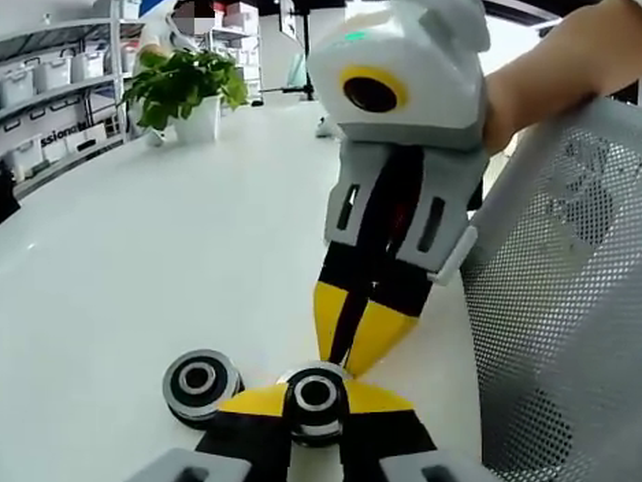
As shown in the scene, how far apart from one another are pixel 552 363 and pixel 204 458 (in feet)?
0.64

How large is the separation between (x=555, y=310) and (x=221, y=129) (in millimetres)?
1009

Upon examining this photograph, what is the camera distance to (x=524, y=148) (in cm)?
20.4

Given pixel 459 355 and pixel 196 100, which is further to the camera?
pixel 196 100

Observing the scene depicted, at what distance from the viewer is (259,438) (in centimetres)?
6.6

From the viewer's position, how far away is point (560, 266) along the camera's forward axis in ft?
0.49

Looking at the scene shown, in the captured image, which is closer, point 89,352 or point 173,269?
point 89,352

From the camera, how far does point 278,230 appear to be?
286 mm

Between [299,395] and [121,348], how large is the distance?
0.13 m

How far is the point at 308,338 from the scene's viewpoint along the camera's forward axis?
17.0cm

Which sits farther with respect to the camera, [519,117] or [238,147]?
[238,147]

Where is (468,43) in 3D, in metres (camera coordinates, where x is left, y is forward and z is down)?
(-0.059, 0.085, -0.080)

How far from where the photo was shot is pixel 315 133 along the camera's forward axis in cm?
72.8

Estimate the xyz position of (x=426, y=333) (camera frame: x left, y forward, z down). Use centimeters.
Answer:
(-6.7, 16.9, 5.9)

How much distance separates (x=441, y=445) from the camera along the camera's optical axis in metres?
0.10

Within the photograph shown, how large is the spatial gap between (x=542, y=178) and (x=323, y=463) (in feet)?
0.83

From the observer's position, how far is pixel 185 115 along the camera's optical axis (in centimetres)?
66.5
